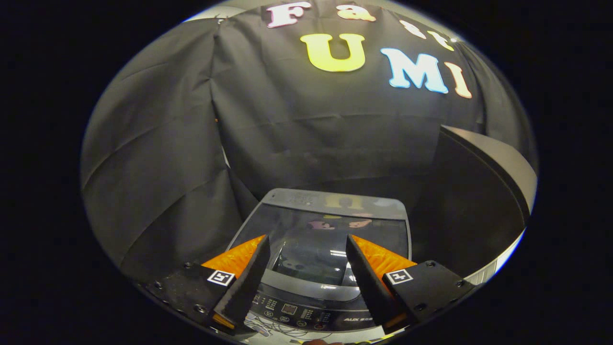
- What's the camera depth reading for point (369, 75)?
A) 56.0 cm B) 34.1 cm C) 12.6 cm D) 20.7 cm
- A
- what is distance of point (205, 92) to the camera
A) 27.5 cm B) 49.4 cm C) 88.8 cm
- B
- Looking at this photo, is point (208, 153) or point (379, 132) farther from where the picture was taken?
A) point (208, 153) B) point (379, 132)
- B
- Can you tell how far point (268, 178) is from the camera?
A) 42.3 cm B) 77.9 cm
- B
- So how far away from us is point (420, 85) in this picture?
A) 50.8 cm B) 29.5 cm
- A
